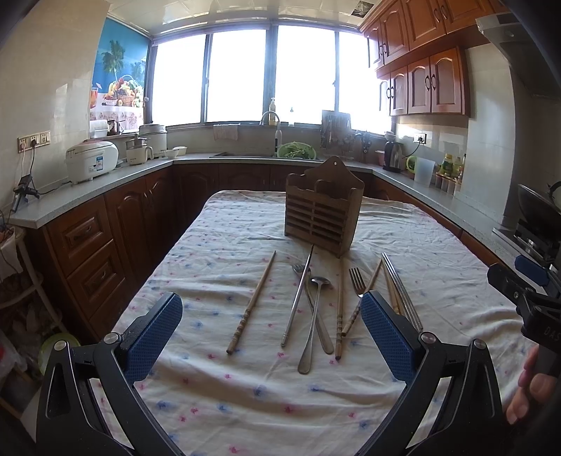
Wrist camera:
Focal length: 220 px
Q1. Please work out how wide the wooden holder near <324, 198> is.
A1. Around 15.3 cm, I'd say.

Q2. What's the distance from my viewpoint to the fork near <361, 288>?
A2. 32.0 cm from the camera.

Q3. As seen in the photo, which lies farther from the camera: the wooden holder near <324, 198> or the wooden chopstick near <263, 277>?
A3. The wooden holder is the more distant one.

